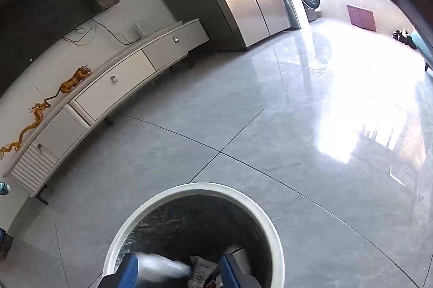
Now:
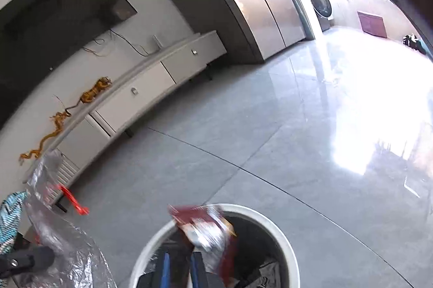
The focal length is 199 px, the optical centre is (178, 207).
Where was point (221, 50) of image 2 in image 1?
[203, 38]
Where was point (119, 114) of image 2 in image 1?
[99, 103]
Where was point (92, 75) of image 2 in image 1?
[72, 65]
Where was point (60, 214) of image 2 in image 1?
[41, 207]
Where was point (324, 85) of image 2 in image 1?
[308, 72]
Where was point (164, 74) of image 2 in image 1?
[144, 62]
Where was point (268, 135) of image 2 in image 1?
[249, 119]
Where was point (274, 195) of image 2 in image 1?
[256, 178]
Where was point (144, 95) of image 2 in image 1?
[124, 83]
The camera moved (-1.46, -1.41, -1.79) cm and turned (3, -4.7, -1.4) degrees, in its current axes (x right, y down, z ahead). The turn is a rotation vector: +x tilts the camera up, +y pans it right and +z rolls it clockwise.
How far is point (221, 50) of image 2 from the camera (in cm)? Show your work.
Match in image 1: (203, 38)
Lens distortion: too large to triangulate
Depth: about 121.7 cm
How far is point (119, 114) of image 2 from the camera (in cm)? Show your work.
Match in image 1: (99, 103)
Lens distortion: too large to triangulate
Depth: about 117.5 cm
